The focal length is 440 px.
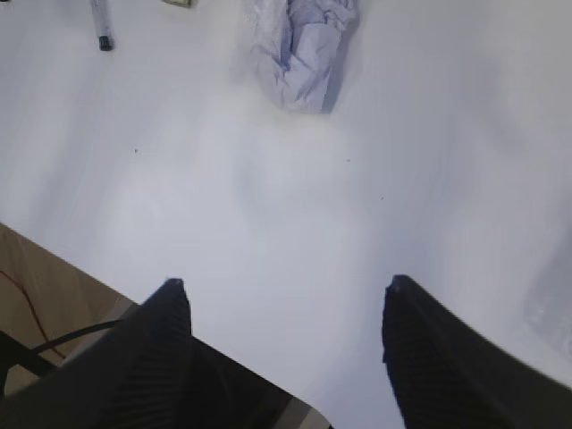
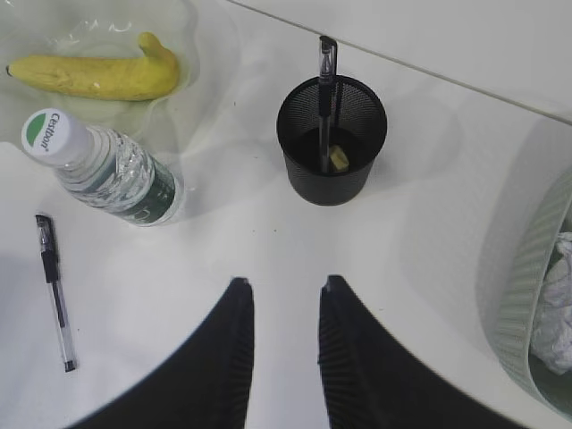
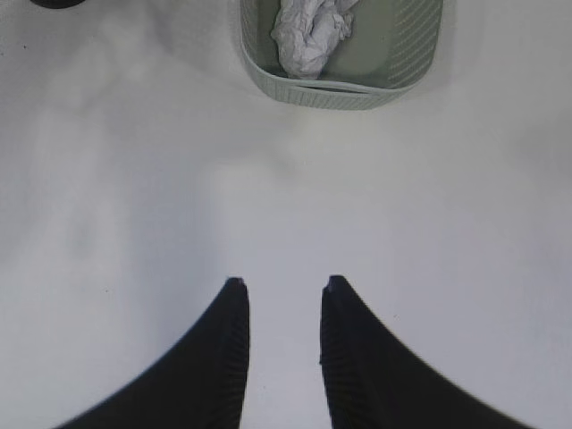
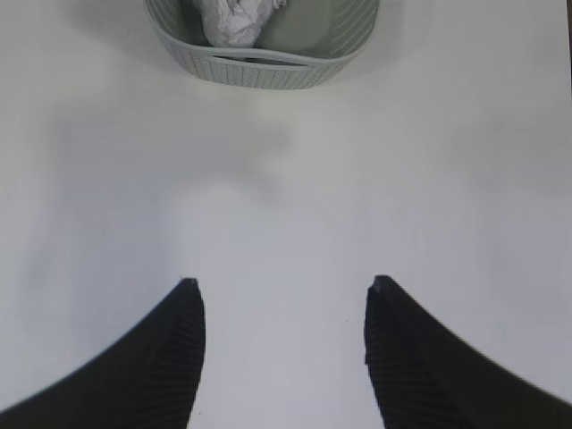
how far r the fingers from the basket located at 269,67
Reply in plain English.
7.9 in.

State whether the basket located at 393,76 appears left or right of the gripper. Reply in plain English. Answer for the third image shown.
Looks like right.

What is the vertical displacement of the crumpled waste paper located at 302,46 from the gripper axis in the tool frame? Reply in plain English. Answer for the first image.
Move 1.9 in up.

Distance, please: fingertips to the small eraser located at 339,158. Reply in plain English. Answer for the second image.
About 11.2 in straight-line.

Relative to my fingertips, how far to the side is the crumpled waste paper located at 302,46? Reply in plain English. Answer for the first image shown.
0.6 in to the right, roughly.

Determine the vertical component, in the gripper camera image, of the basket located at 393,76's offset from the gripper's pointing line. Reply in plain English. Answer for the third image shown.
0.3 in up.

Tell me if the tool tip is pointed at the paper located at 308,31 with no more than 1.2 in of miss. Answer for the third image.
no

